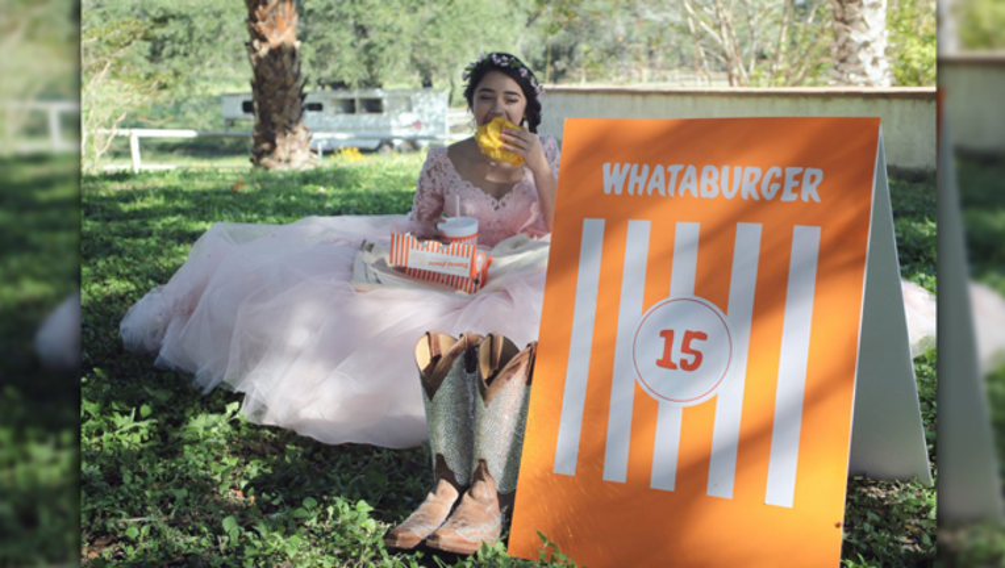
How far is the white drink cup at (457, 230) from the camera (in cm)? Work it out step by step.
Opposite edges: (437, 230), (478, 230)
Real size ≈ 15.6 cm
Apparent size = 478 − 437 = 41 px
Focal length ≈ 870 px
Depth = focal length × real size ÷ apparent size = 870 × 15.6 ÷ 41 = 331.0 cm
